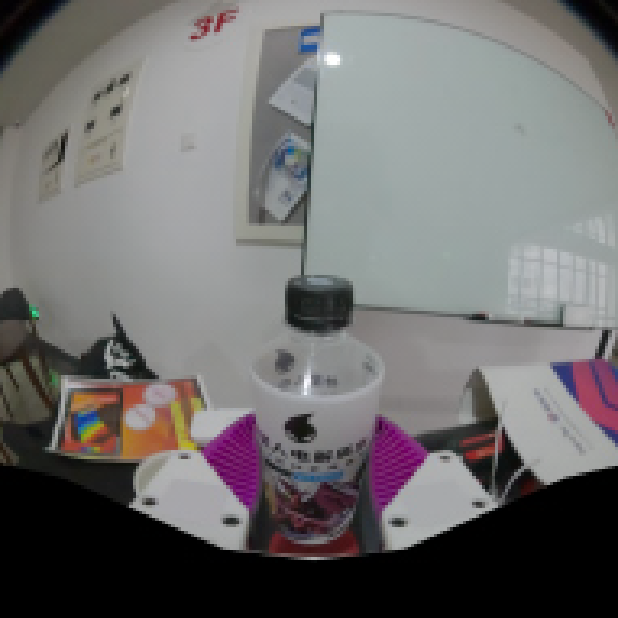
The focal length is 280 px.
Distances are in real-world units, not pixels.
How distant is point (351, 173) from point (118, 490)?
28.05 inches

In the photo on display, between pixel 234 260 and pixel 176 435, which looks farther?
pixel 234 260

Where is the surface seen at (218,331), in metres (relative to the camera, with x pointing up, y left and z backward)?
(-0.103, 0.410, -1.238)

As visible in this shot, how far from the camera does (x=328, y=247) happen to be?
0.616 metres

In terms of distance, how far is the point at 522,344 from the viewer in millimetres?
986

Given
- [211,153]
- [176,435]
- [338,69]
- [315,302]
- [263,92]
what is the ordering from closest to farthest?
1. [315,302]
2. [176,435]
3. [338,69]
4. [263,92]
5. [211,153]

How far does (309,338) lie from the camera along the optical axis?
0.348ft

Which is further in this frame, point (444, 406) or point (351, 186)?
point (444, 406)

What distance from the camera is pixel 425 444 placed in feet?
0.931

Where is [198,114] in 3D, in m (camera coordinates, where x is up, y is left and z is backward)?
(0.854, 0.493, -0.959)

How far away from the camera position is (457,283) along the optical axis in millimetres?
571

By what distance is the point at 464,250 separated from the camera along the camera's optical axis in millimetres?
555

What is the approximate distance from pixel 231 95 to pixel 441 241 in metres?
1.049

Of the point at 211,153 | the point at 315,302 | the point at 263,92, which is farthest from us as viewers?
the point at 211,153

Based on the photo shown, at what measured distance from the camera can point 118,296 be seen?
51.37 inches

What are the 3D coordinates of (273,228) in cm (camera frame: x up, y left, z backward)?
(30.7, 13.6, -104.4)

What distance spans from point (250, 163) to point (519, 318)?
103.5cm

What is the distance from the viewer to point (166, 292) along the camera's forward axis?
1.233 meters

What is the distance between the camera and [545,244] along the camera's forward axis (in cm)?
50.3

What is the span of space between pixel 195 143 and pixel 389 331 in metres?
1.143

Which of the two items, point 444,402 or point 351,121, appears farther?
point 444,402

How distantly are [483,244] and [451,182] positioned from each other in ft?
0.517

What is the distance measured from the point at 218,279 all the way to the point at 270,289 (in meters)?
0.236
